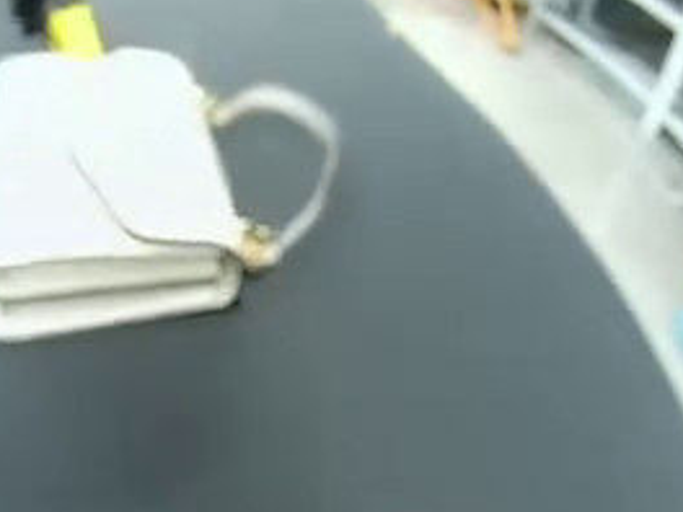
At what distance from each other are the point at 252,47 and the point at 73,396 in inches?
15.92

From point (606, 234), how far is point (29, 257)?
2003 millimetres

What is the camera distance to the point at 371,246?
34.5cm

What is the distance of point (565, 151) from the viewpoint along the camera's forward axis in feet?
7.267

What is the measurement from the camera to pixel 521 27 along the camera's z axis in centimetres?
336.1

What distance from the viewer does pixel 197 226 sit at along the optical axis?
0.813 feet

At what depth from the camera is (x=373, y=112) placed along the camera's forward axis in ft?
1.540

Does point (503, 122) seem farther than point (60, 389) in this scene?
Yes

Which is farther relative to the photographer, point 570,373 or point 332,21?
point 332,21

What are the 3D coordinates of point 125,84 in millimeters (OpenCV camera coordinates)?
(-128, -112, 315)

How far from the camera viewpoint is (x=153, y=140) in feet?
0.918

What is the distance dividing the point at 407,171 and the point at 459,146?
7.6cm

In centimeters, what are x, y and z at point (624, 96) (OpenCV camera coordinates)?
(181.7, -101.0, 301.8)

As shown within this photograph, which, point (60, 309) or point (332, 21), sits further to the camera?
point (332, 21)

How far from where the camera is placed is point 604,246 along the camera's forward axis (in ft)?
5.915

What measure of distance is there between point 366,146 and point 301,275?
6.08 inches

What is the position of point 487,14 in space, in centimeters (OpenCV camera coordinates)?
(104.1, -157.3, 330.5)

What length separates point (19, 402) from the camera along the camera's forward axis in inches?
8.61

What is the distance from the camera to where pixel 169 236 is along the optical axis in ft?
0.779

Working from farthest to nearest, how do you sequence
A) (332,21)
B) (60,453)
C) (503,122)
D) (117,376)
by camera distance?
(503,122), (332,21), (117,376), (60,453)

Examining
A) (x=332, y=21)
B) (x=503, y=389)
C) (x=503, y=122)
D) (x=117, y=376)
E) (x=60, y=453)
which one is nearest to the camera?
(x=60, y=453)

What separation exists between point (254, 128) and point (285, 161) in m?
0.048

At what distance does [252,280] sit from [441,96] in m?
0.315
